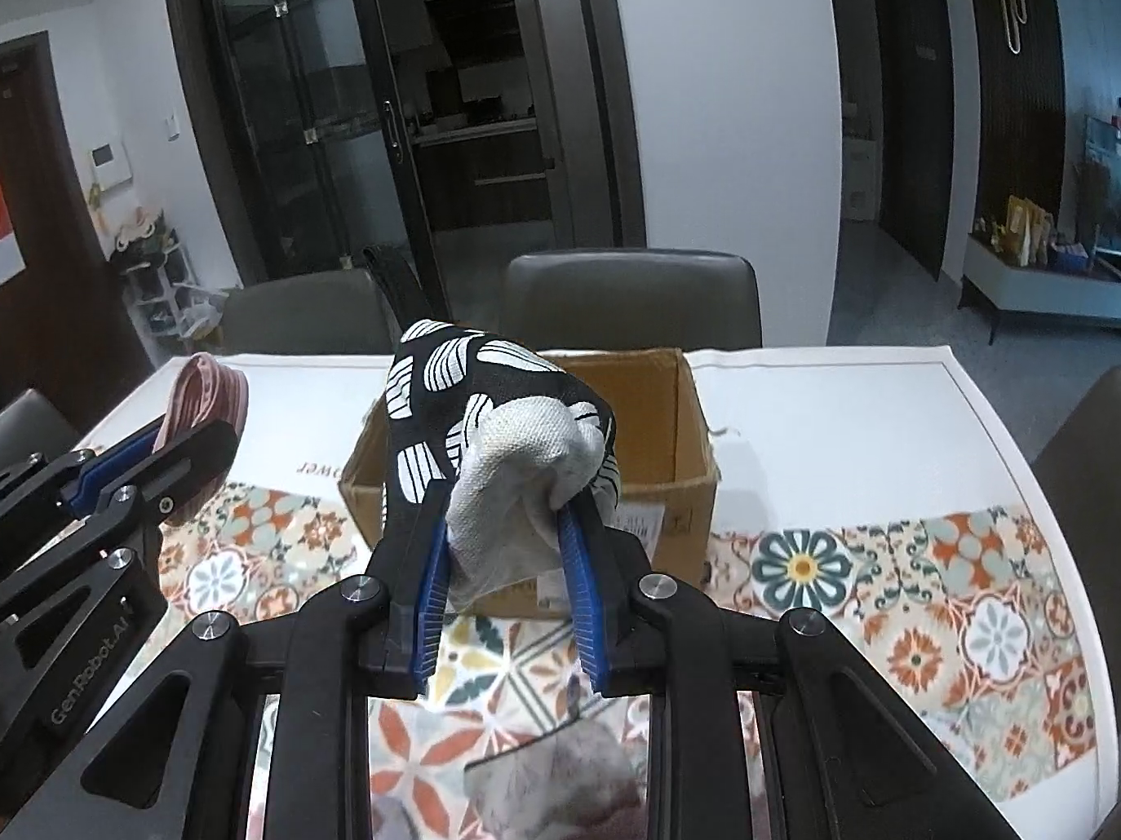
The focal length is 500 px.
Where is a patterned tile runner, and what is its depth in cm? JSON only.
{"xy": [254, 550], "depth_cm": 45.3}
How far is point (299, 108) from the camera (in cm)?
150.4
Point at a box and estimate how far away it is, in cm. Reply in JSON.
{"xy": [662, 444], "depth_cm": 41.1}
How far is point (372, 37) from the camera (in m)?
1.293
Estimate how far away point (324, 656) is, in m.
0.059
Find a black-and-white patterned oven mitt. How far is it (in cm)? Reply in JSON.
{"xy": [472, 381], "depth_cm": 12.8}
